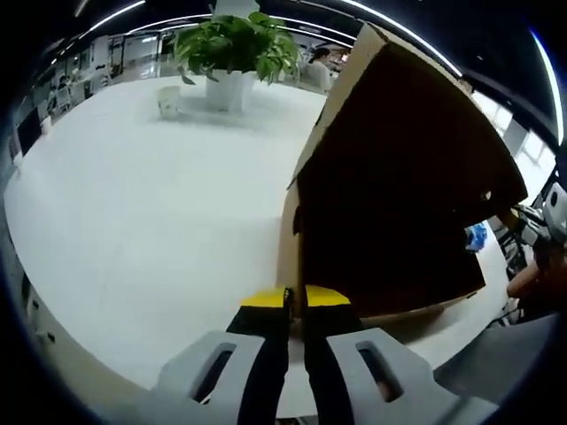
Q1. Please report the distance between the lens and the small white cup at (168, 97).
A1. The camera is separated from the small white cup at (168, 97) by 34.8 cm.

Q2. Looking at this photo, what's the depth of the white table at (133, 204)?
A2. The white table at (133, 204) has a depth from the camera of 20.6 cm.

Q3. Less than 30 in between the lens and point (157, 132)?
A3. yep

